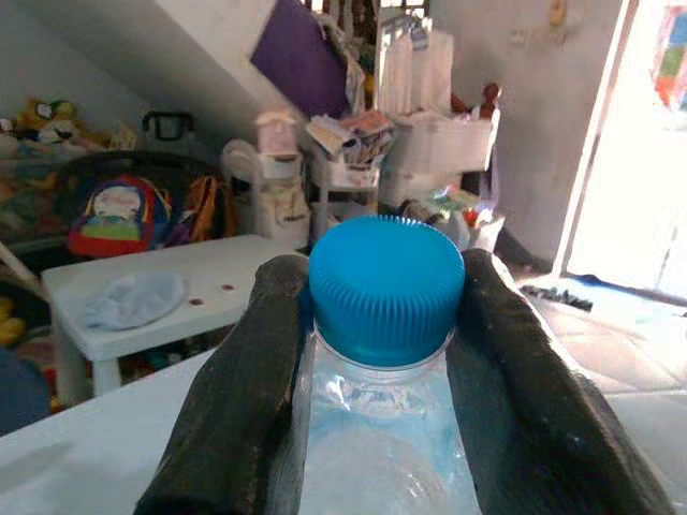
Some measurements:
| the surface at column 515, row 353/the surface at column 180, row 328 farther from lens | The surface at column 180, row 328. |
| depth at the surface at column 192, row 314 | 39 inches. |
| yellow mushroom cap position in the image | Yellow mushroom cap not visible. |
